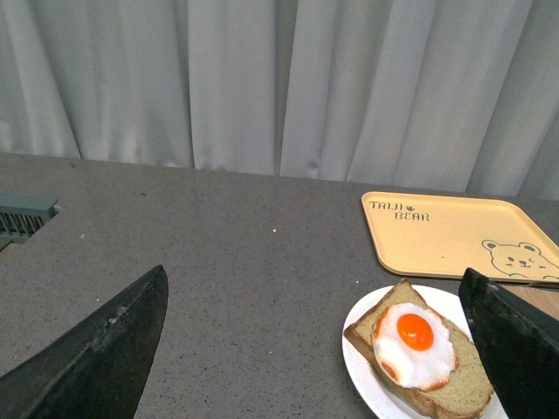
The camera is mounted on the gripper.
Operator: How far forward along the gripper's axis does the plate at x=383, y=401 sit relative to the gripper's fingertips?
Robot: 11.5 centimetres.
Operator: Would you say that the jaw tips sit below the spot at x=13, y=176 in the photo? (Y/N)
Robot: Y.
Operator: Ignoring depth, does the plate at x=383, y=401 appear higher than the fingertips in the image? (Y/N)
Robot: N.
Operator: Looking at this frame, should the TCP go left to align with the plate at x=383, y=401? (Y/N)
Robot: N.
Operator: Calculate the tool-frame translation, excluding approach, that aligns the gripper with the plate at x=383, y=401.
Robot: Right: 8.8 centimetres, then down: 24.9 centimetres.
